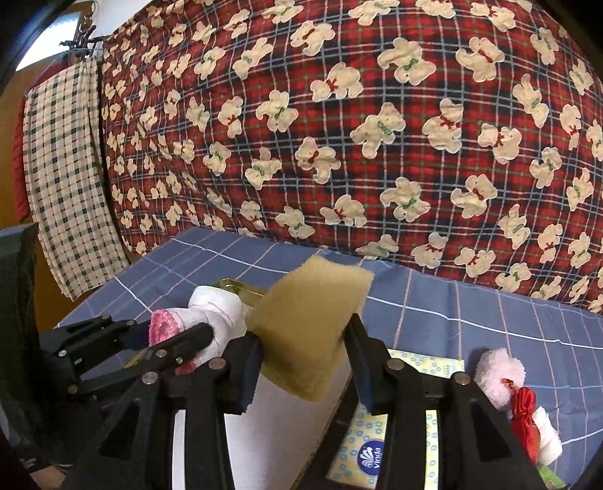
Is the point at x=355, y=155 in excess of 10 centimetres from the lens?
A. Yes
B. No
A. Yes
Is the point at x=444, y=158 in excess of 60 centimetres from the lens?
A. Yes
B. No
B. No
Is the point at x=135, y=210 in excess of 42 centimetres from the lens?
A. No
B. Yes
B. Yes
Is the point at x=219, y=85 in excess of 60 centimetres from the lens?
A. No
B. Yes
A. No
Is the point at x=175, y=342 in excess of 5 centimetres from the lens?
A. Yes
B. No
A. Yes
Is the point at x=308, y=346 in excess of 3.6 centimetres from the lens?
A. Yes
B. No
A. Yes
